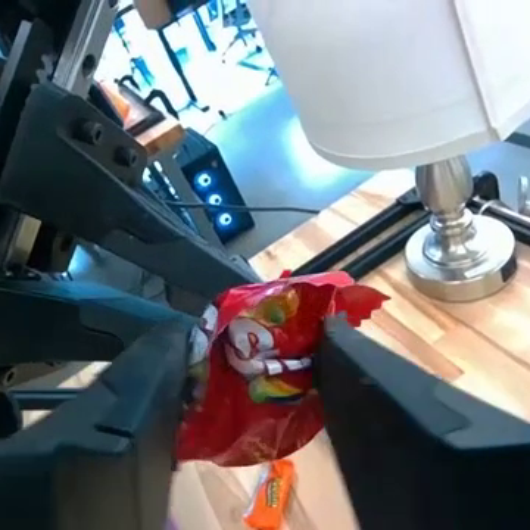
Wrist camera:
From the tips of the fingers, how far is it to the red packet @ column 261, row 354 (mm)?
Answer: About 10mm from the red packet @ column 261, row 354.
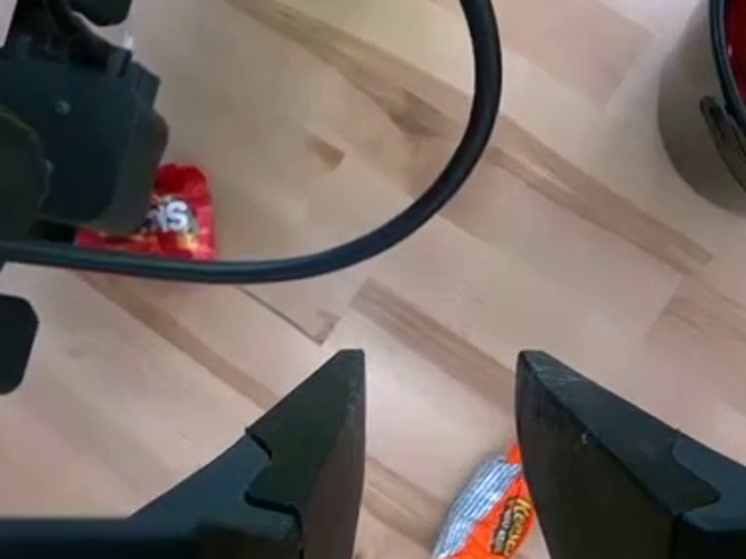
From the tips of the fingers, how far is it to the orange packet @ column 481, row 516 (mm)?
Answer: About 215mm from the orange packet @ column 481, row 516.
